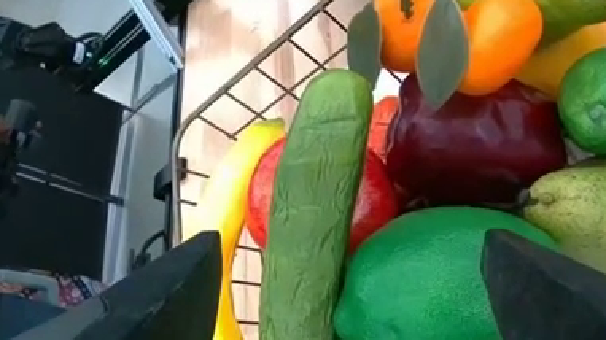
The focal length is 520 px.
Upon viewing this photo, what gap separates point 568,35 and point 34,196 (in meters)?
2.317

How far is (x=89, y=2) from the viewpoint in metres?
3.495

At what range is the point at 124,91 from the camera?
2.848 meters

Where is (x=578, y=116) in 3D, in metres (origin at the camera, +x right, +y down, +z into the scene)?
(0.111, -0.022, 0.208)

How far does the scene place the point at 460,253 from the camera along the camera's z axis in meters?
0.181

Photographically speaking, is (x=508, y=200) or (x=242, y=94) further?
(x=242, y=94)

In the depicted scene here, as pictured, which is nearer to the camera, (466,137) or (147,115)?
(466,137)

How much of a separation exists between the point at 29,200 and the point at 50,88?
0.546 m

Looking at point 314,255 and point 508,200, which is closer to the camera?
point 314,255

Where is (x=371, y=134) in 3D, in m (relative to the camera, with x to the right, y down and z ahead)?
(0.037, -0.020, 0.281)

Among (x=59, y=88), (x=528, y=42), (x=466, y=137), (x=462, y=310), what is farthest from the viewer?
(x=59, y=88)

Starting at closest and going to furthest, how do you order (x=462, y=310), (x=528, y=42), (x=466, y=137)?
1. (x=462, y=310)
2. (x=528, y=42)
3. (x=466, y=137)

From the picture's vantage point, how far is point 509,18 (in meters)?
0.196

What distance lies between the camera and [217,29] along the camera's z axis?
0.629m

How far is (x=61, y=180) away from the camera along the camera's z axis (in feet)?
7.459

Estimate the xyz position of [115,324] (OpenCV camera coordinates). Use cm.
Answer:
(-2.4, 2.0, 6.5)

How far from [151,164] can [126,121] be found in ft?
1.348

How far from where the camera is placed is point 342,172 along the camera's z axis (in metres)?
0.198

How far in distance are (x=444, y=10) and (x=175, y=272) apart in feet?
0.528

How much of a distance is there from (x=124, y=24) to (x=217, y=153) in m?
0.373

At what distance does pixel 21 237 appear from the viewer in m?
2.078

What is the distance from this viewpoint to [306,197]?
20.1cm

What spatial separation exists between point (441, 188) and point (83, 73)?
0.728 m
